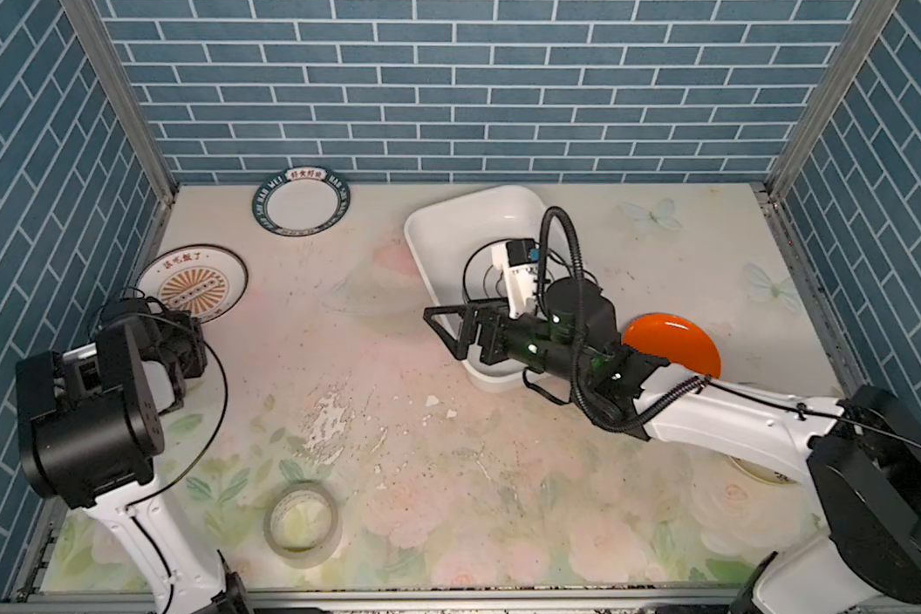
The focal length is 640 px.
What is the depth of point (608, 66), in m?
1.079
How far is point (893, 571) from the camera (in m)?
0.451
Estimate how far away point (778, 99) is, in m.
1.135
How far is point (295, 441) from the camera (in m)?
0.920
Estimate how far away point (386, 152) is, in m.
1.238
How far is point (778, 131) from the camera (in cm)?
119.8
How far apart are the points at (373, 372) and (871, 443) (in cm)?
66.4
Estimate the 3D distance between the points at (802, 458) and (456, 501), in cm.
50.6
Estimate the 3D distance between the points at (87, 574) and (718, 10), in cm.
119.4
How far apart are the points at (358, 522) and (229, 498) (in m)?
0.178
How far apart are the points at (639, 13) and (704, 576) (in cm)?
80.7
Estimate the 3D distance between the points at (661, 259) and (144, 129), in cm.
96.0
